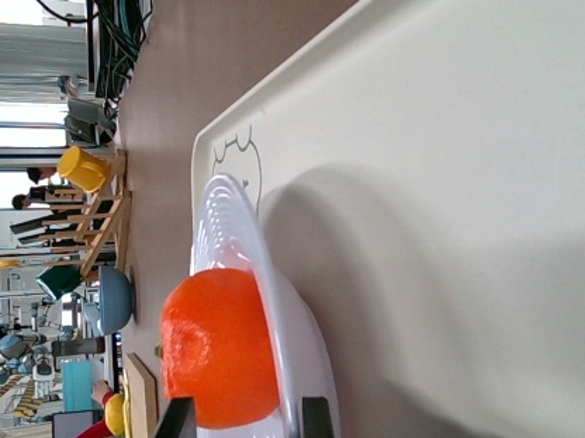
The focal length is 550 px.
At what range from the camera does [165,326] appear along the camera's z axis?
0.226m

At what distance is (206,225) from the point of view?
29.0 cm

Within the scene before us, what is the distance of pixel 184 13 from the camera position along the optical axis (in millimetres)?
511

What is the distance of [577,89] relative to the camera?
0.117 meters

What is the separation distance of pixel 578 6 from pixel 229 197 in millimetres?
158

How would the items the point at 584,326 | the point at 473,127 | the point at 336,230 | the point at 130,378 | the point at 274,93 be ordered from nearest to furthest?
the point at 584,326, the point at 473,127, the point at 336,230, the point at 274,93, the point at 130,378

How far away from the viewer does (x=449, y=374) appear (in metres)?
0.159

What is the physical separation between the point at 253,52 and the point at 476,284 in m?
0.228

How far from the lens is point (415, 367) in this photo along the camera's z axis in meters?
0.174

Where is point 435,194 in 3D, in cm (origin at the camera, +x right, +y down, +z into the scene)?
(4.2, -0.7, 16.3)

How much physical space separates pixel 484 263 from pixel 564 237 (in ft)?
0.088

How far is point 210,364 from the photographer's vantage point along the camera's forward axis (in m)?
0.204

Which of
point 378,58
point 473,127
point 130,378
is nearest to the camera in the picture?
point 473,127

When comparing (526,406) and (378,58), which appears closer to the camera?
(526,406)

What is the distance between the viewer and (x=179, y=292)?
0.229 m

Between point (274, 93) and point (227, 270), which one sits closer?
point (227, 270)

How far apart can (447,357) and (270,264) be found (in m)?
0.070

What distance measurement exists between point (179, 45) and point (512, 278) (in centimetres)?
47.3

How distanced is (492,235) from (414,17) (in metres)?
0.074

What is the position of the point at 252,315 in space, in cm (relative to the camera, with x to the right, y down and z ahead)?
(-1.6, 3.8, 21.6)

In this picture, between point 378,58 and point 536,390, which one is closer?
point 536,390

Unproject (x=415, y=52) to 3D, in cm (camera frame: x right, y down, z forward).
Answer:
(3.8, -5.2, 17.0)

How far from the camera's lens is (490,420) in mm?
143
